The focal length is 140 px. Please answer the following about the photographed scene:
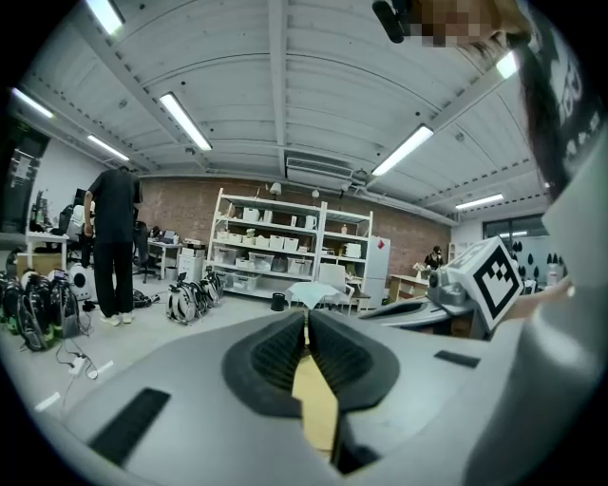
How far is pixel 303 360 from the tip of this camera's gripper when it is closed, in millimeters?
416

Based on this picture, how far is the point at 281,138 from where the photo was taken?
1880mm

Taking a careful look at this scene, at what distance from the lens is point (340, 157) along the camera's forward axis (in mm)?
2249

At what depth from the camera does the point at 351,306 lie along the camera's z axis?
8.672ft

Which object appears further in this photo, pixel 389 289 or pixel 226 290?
pixel 389 289

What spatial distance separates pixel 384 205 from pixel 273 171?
2883 millimetres

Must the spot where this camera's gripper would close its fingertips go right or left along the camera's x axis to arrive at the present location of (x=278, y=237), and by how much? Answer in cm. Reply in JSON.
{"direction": "left", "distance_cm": 45.5}

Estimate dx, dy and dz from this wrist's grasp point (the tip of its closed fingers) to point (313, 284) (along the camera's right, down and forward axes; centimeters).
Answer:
(10.2, 46.6, 157.6)

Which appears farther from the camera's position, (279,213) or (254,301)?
(279,213)

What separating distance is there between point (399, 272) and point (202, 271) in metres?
4.617

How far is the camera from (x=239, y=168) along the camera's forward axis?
303.8cm

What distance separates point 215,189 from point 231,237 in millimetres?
1509

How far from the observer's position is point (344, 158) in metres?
2.257

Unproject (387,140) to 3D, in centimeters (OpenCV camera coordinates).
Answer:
(124.9, -153.1, 174.0)

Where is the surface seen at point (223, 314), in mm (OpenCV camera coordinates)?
(-1126, 1020, 1710)

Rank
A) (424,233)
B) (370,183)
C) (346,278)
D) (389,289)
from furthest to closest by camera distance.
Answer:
(424,233), (389,289), (370,183), (346,278)

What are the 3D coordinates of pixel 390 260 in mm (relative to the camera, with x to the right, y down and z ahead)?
(2200, 492, 3335)

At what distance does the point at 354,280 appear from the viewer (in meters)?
2.535

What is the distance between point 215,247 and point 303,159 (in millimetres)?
2198

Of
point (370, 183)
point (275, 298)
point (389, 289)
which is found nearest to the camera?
point (275, 298)

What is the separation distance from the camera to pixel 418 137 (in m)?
1.151

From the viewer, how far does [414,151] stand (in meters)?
1.752

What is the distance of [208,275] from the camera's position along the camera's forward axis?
2.041m

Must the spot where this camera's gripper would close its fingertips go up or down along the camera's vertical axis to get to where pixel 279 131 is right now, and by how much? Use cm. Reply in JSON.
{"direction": "up", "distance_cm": 163.0}

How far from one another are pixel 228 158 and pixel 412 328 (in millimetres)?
3774

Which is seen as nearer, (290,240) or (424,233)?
(290,240)

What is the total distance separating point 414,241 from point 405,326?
4.450 m
